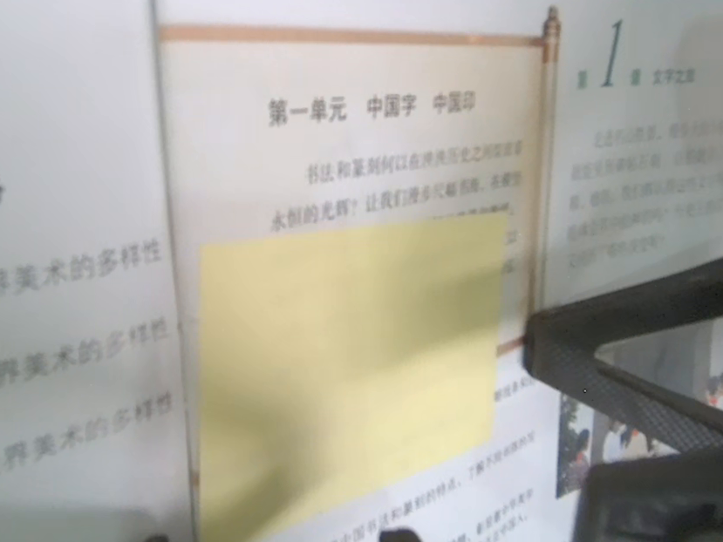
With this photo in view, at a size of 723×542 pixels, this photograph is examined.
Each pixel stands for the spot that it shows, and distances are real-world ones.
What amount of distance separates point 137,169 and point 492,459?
104 mm

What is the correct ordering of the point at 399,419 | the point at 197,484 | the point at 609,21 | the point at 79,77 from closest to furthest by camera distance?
the point at 79,77
the point at 197,484
the point at 399,419
the point at 609,21

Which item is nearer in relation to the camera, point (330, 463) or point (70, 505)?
point (70, 505)

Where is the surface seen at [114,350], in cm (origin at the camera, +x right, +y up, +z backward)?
(-3.6, -1.1, -8.1)

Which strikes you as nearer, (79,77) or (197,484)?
(79,77)

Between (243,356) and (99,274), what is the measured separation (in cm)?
2.7

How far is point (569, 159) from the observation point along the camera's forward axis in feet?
0.471

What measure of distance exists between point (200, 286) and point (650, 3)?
135 mm

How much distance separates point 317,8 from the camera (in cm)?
9.3

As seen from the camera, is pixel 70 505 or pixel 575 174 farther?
pixel 575 174

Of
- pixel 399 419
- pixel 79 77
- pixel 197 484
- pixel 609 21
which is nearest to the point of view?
pixel 79 77

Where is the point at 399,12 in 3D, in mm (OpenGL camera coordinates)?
(6, 43, -104)

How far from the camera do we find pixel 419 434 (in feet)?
0.413

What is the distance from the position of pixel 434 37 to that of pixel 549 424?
9.5 cm

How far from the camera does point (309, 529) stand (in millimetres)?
111

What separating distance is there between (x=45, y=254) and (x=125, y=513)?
0.130 feet

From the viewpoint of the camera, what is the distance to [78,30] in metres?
0.071

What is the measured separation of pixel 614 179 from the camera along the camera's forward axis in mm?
157

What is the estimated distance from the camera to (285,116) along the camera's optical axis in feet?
0.303

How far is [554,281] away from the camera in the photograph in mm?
148

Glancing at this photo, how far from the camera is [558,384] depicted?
0.147 metres

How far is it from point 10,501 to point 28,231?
3.5cm

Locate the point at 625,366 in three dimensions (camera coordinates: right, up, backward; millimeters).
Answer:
(70, -23, -171)
